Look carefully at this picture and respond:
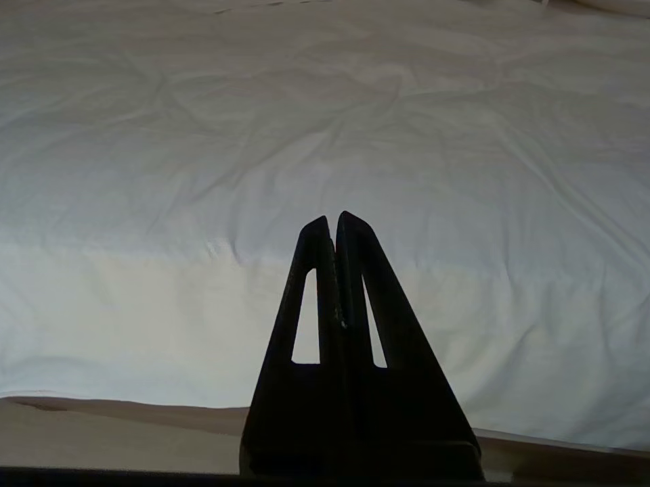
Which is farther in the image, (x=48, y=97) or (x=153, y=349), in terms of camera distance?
(x=48, y=97)

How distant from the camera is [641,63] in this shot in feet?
1.998

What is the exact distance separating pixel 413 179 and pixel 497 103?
0.195 metres

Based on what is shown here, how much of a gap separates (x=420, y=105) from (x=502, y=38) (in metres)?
0.264

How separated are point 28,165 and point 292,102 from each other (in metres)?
0.288

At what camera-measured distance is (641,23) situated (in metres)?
0.726

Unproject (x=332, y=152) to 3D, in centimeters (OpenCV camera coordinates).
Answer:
(0.7, -8.8, 42.9)

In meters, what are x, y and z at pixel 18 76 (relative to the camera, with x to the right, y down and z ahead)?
(-0.409, -0.224, 0.563)

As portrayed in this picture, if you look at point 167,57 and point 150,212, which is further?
point 167,57

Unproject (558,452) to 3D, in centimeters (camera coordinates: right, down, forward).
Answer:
(25.7, 23.1, 50.0)

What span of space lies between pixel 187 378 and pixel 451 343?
0.277 meters

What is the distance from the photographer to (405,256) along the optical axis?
0.376 metres

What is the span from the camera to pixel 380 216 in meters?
0.389

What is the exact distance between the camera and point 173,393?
0.489m

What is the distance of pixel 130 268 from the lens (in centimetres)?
38.9

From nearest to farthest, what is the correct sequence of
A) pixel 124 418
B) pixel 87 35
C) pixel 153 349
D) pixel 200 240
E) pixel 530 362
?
pixel 200 240 < pixel 530 362 < pixel 153 349 < pixel 87 35 < pixel 124 418

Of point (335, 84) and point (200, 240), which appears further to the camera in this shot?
point (335, 84)

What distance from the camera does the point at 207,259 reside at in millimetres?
381

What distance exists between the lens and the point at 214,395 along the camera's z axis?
0.482 meters

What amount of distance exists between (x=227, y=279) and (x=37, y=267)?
7.45 inches

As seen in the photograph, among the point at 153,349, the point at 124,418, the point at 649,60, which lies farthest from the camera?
the point at 124,418

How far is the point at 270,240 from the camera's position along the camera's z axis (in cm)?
38.2

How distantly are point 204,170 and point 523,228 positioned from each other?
0.949 ft
